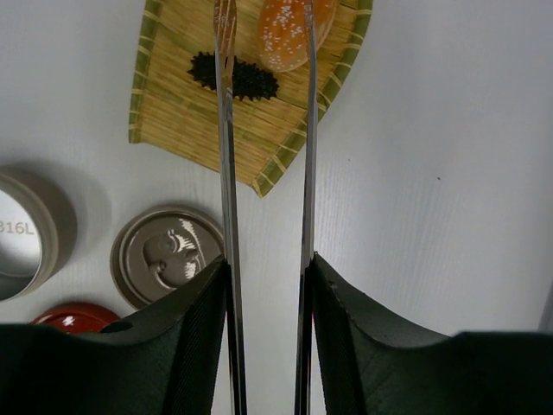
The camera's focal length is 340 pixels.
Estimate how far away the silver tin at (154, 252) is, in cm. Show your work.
Actual span ≈ 11.1 cm
Endpoints: (113, 276), (213, 220)
Apparent span = √((213 − 113)² + (276 − 220)²) = 115 px
Distance = focal length × actual span / apparent span = 340 × 11.1 / 115 = 32.8 cm
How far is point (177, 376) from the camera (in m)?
0.069
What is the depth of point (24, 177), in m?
0.290
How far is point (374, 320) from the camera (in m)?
0.077
